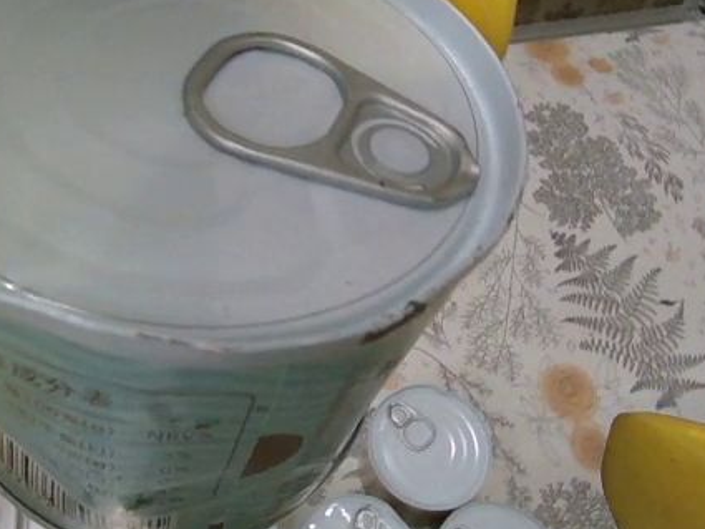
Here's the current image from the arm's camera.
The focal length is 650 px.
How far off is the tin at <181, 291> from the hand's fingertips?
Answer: roughly 0.05 m
